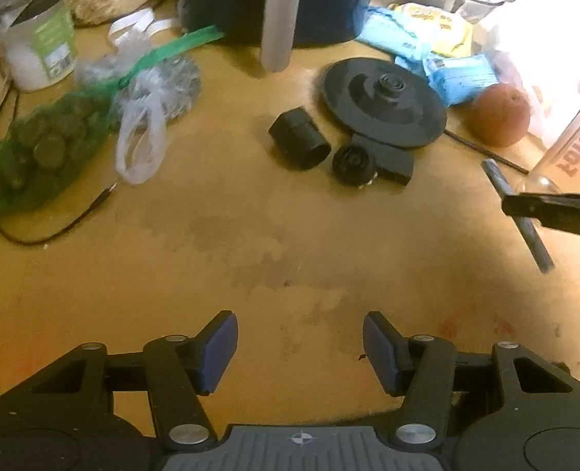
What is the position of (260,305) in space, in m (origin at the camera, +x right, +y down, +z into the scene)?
(-0.023, 0.054, 0.296)

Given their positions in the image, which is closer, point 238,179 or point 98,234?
point 98,234

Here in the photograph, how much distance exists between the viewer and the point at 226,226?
324mm

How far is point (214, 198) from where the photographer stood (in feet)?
1.101

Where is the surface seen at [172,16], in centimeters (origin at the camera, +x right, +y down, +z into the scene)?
(-17.0, -31.2, 46.6)

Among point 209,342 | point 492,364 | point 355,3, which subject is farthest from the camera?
point 355,3

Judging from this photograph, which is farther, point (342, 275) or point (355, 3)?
point (355, 3)

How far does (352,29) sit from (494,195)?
0.916ft

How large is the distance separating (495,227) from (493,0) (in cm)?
37.3

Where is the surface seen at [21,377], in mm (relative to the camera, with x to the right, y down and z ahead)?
(-216, 113, 236)

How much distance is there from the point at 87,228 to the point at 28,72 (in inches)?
9.38

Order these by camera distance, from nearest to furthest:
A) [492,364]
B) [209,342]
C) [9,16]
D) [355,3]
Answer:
[492,364] < [209,342] < [9,16] < [355,3]

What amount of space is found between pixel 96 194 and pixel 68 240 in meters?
0.050

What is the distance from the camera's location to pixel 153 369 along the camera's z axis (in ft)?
0.280

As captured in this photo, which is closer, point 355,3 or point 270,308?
point 270,308

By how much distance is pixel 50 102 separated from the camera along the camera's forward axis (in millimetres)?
370

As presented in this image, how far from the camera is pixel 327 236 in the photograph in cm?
33.2

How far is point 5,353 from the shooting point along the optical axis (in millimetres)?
241

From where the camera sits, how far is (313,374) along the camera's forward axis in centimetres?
27.5

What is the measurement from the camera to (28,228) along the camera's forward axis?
295mm

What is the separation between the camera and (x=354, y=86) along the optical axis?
405 millimetres

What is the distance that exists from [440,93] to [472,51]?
5.48 inches

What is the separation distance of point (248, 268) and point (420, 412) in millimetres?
251
